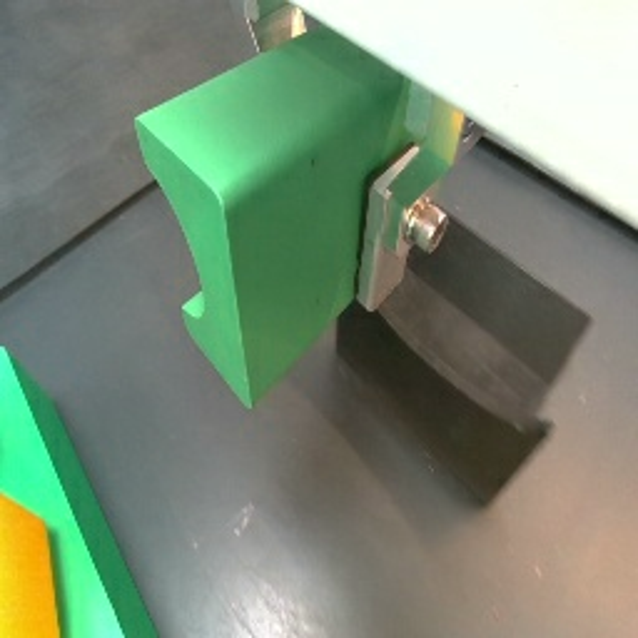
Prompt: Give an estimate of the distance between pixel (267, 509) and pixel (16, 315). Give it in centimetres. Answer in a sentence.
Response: I get 22.9 cm.

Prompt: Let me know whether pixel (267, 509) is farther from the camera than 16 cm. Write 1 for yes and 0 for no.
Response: 1

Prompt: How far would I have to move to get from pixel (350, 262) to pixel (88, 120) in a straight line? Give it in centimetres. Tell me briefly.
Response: Close to 29.7 cm.

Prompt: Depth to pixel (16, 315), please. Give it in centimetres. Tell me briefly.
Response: Estimated at 29.6 cm.

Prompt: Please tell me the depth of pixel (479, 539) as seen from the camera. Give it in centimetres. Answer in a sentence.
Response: It's about 21.6 cm away.

